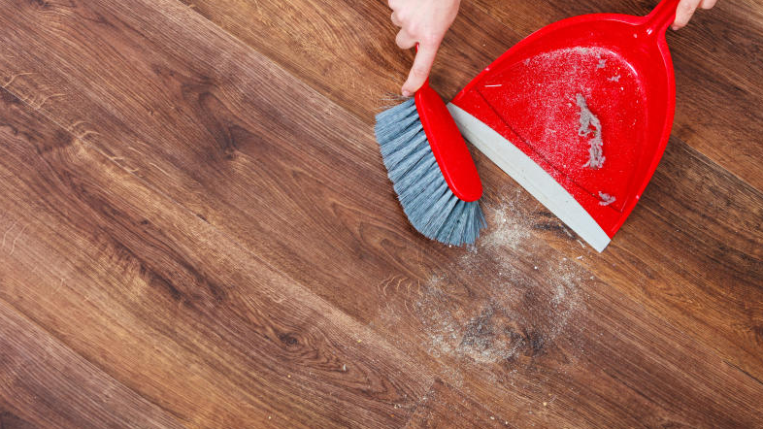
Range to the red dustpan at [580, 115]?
approximately 73.0 cm
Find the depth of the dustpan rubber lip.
approximately 73.0 cm
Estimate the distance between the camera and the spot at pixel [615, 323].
approximately 73.2 cm
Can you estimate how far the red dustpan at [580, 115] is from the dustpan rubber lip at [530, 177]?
approximately 7.3 cm
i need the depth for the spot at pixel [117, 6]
approximately 74.4 cm
